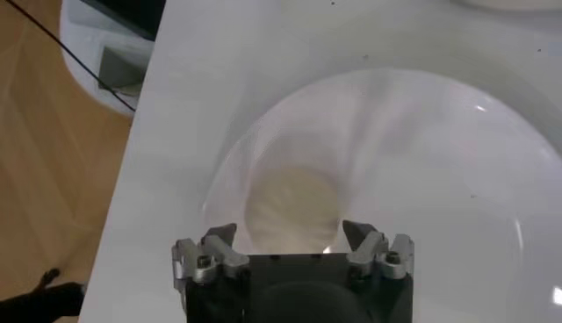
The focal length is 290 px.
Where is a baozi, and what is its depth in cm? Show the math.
Pixel: (292, 206)
Edge pixels: (244, 210), (339, 210)
Size in the image = 339 - 244 = 95 px
Physical size ≈ 8.3 cm
Depth = focal length × physical size / size in the image = 290 × 8.3 / 95 = 25.3 cm
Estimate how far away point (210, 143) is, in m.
0.273
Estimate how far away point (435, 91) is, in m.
0.236
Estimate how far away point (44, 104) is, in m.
1.111
